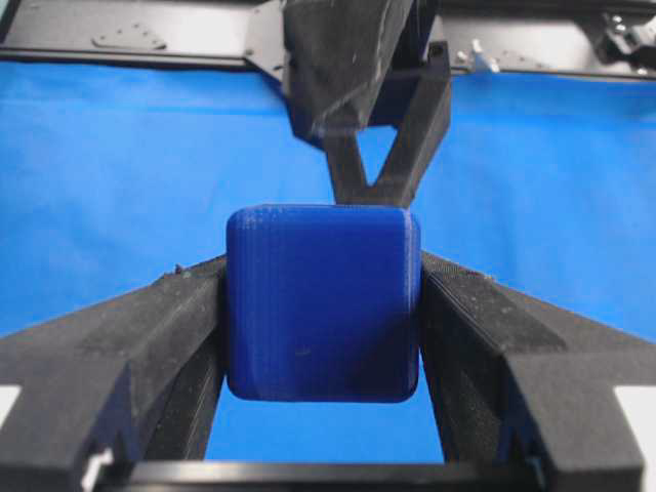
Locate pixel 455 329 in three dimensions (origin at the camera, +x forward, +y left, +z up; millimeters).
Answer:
(121, -26, -16)

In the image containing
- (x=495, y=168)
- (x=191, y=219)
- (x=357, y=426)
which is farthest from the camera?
(x=495, y=168)

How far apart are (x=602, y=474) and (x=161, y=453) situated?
0.080 m

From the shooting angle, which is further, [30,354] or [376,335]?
[376,335]

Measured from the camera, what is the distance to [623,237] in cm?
52.8

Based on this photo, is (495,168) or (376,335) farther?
(495,168)

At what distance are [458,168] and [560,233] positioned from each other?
103mm

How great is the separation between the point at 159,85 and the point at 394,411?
1.275 feet

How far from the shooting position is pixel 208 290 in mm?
136

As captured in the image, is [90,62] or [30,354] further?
[90,62]

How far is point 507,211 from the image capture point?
541 mm

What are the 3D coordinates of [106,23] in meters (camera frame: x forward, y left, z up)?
(0.707, 0.230, 0.238)

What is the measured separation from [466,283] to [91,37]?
0.659 metres

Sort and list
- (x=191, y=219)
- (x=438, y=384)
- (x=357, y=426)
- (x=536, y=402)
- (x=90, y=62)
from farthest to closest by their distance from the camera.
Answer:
1. (x=90, y=62)
2. (x=191, y=219)
3. (x=357, y=426)
4. (x=438, y=384)
5. (x=536, y=402)

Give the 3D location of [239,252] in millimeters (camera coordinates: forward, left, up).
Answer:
(148, 18, -3)

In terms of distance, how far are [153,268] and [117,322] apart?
1.295ft

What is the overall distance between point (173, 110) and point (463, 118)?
0.894ft

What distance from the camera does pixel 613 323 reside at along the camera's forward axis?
47.4cm

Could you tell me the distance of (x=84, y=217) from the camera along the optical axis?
0.521 meters

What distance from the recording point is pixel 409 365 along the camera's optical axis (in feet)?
0.466

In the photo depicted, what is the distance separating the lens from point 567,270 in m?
0.504

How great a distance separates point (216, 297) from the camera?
0.468 ft

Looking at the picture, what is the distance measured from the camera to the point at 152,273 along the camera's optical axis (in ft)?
1.605
